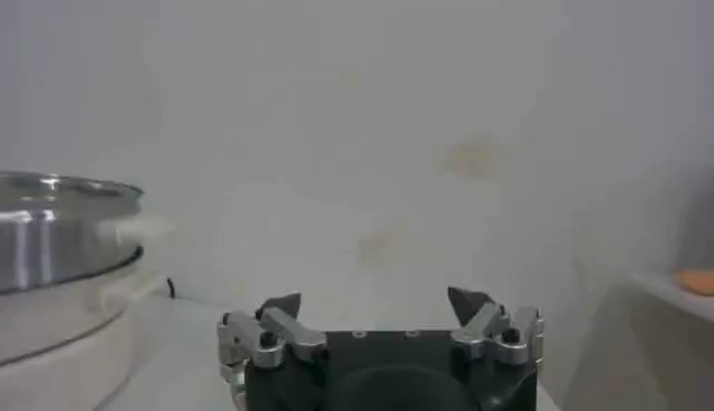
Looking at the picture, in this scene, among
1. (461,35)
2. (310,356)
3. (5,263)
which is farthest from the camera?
(461,35)

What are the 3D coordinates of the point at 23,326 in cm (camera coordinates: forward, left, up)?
(30.5, 28.1, -9.5)

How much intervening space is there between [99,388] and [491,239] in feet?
1.89

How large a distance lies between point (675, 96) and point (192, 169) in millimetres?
833

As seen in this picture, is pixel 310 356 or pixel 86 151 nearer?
pixel 310 356

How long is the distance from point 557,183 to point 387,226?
0.30 meters

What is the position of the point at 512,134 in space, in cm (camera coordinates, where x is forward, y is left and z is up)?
(61.7, -25.3, 13.1)

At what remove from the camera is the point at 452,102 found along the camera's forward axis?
61.8 cm

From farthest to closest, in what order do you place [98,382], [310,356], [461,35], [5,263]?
1. [461,35]
2. [98,382]
3. [5,263]
4. [310,356]

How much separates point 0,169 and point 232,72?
0.48 metres

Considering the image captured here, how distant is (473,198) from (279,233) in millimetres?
347

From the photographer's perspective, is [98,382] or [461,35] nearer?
[98,382]

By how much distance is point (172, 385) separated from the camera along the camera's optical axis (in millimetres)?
442

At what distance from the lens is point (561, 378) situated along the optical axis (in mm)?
656

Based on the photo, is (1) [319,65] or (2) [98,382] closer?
(2) [98,382]

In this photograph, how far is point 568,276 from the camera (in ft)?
2.09

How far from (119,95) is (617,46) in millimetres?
866

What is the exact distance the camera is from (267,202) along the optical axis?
66.3 cm

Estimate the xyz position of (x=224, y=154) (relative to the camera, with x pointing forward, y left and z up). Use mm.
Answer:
(663, 246, 104)

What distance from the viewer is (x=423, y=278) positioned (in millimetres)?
656

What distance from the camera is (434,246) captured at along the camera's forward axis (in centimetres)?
64.8

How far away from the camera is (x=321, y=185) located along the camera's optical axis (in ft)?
2.13

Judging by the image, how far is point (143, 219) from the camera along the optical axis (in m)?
0.38
